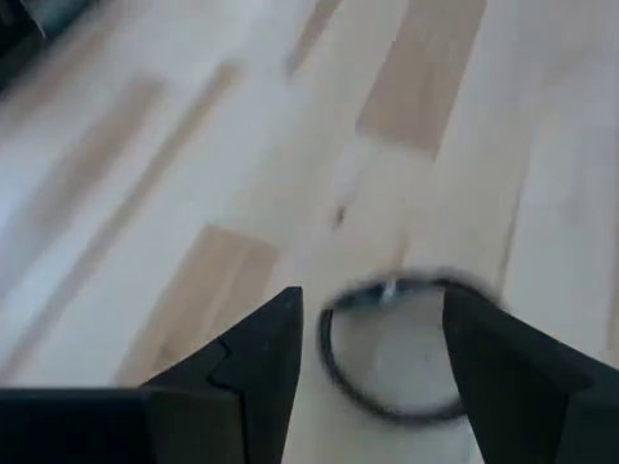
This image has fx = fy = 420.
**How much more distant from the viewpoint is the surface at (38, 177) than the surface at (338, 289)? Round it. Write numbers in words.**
Four centimetres.

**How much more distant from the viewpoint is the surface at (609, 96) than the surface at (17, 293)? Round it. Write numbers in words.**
Four centimetres.

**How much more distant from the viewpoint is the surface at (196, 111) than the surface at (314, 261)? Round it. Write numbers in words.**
Five centimetres.

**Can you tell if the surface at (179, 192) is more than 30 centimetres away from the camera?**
No.

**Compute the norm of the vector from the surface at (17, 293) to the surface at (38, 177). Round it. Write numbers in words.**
Six centimetres.

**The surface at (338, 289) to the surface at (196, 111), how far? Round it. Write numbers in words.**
Thirteen centimetres.

